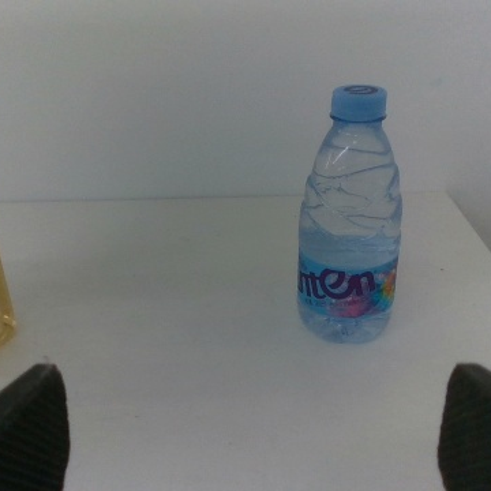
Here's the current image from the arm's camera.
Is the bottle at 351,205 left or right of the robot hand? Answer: right
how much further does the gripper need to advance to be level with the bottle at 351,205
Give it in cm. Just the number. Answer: 25.1
